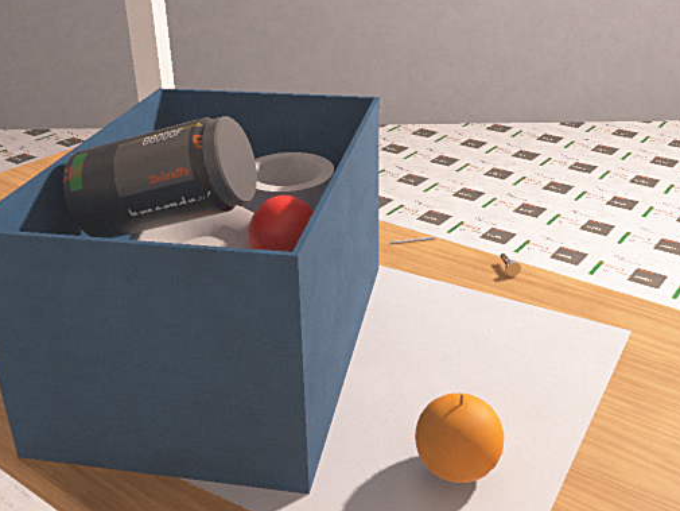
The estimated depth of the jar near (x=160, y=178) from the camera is 66 centimeters.
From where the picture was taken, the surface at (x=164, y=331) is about 60 centimeters away.
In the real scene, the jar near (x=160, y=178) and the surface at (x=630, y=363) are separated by 50 centimeters, point to point.
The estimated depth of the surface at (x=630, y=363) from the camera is 79 centimeters.
